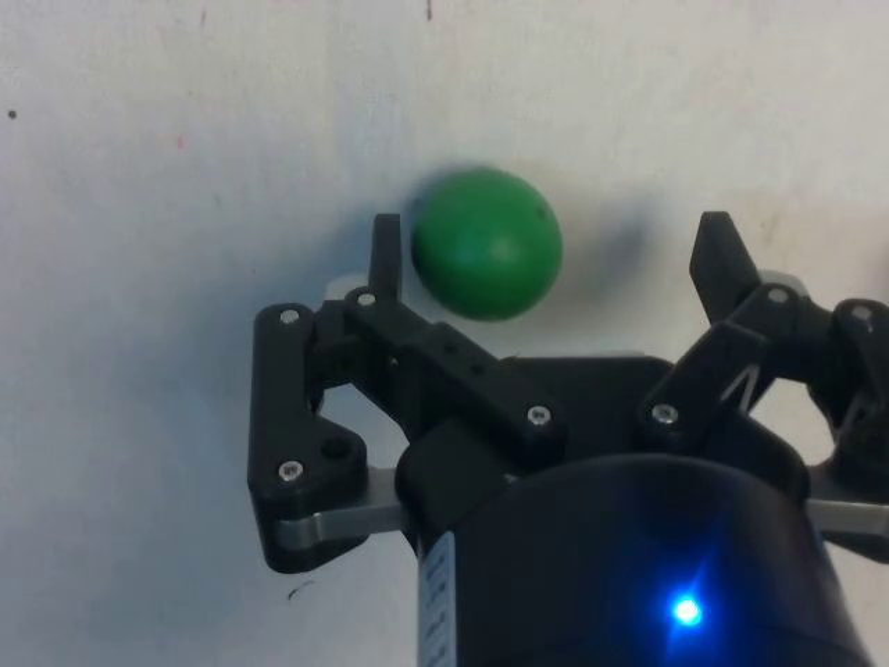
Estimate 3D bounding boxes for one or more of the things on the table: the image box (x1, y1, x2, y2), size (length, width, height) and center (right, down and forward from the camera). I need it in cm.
green ball: [411, 168, 563, 321], [4.0, 3.4, 4.0], [1.1, -3.0, 24.4] cm

